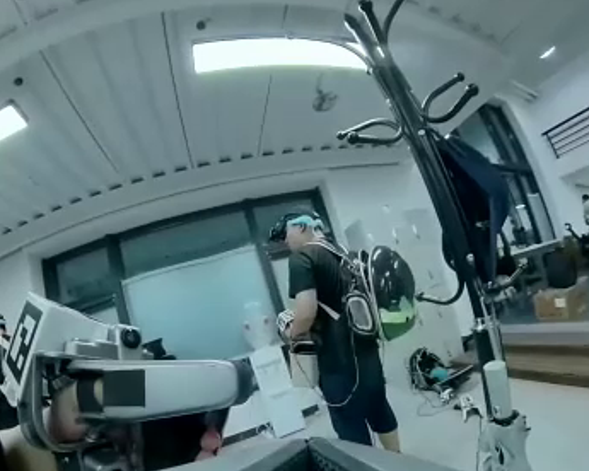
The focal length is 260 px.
- In this photo, does the spot at (407, 422) lie less than 2.1 ft from the point the shot was taken from?
- Nope.
- Say the depth of the spot at (294, 130). (Unit: feet)
- It's roughly 9.1 ft from the lens.
- How far apart are the spot at (181, 209) and the spot at (354, 101) in real space, point to point in feet?
- About 7.1 ft, straight-line.
- With the spot at (354, 101) as zero, what's the depth of the spot at (181, 209) in feet?
- Roughly 1.5 ft.
- Estimate the distance from the camera to the spot at (226, 340). (Unit: feet)
- Estimated at 8.7 ft.
- Please tell me the depth of the spot at (231, 154) as seen from the camera. (Unit: feet)
- Maybe 9.2 ft.
- Determine the distance from the spot at (231, 154) to the spot at (226, 340). (Unit: feet)
- approx 6.6 ft
